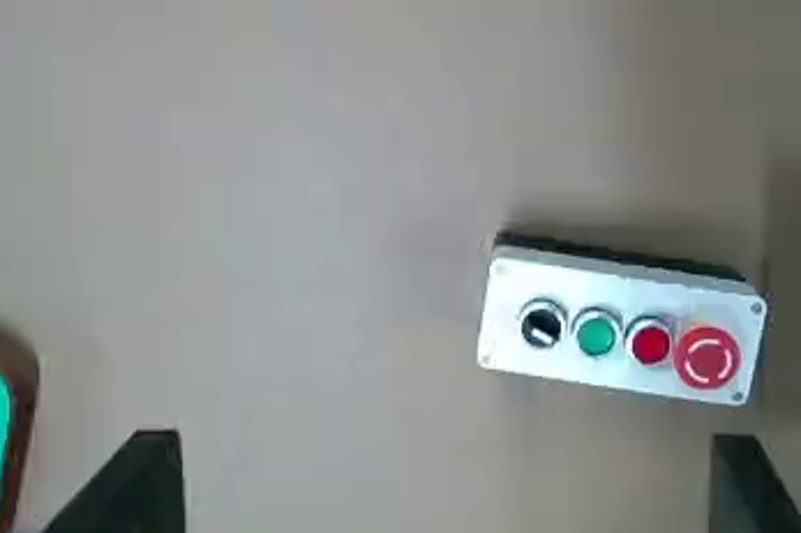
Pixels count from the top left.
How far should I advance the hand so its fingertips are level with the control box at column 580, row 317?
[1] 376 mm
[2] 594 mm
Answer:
1
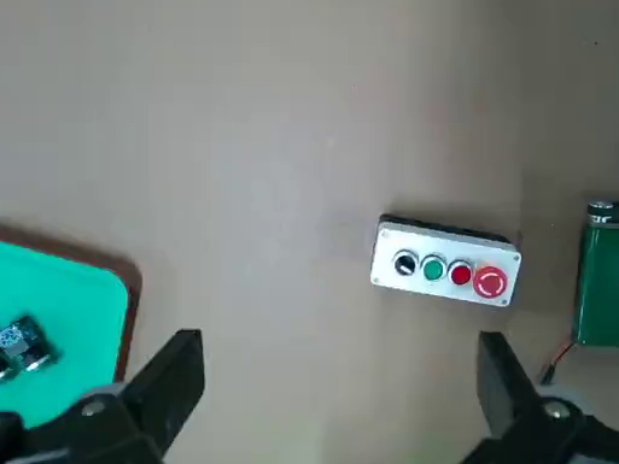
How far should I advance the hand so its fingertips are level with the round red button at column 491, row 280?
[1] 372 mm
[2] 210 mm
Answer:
1
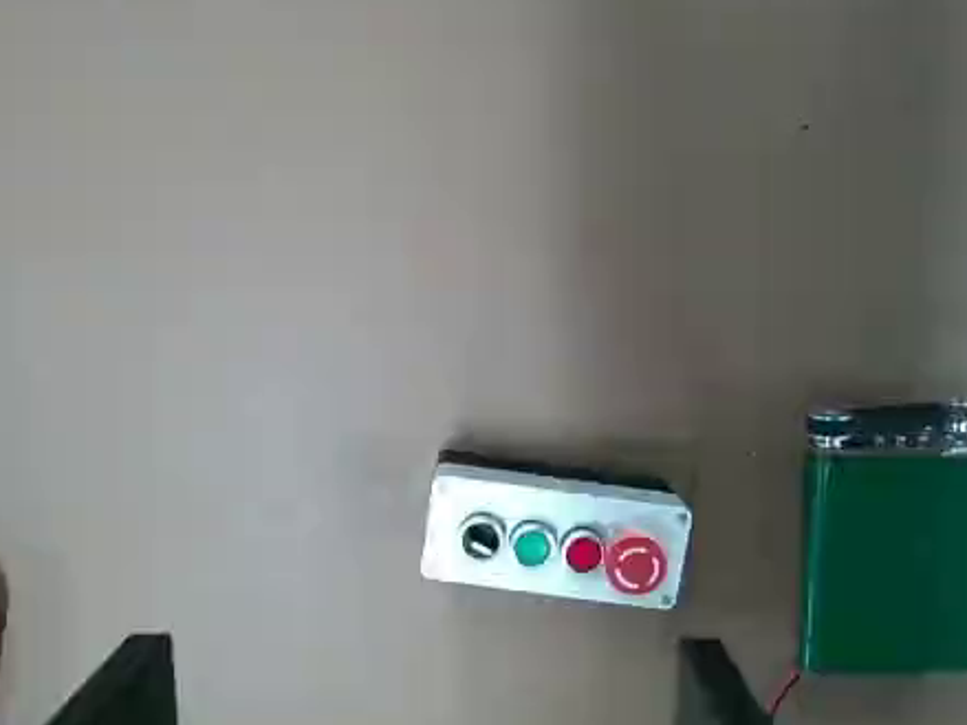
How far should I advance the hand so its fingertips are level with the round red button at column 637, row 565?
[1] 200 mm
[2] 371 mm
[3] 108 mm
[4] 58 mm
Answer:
2
